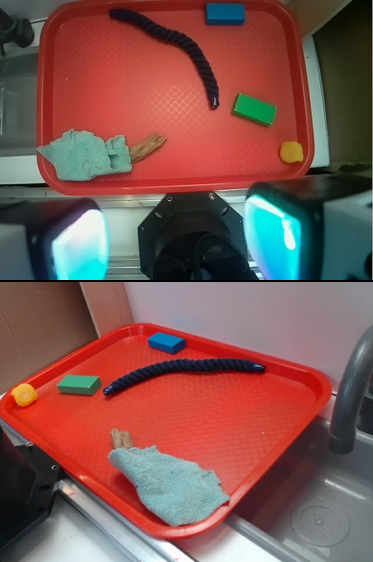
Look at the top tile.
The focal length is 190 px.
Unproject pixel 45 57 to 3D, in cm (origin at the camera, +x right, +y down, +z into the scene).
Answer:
(-21.4, -13.9, 29.6)

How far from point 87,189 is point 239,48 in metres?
0.332

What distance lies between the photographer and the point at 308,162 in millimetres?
289

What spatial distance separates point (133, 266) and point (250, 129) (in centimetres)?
28.6

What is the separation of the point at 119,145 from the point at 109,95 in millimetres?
86

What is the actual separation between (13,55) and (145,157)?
1.011ft

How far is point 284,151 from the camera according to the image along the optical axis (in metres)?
0.297

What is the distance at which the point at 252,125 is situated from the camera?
30.7 centimetres

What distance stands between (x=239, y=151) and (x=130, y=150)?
170 mm

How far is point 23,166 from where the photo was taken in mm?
305

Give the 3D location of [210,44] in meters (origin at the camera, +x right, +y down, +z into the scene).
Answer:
(0.056, -0.164, 0.315)

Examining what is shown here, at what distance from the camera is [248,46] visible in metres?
0.317

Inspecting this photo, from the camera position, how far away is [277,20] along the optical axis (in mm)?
321

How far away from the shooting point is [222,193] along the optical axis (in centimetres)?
29.5

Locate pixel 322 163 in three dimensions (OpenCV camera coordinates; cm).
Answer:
(24.7, 3.4, 31.1)

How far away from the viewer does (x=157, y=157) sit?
301 millimetres

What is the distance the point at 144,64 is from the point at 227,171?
0.219 meters

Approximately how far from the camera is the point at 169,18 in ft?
1.039
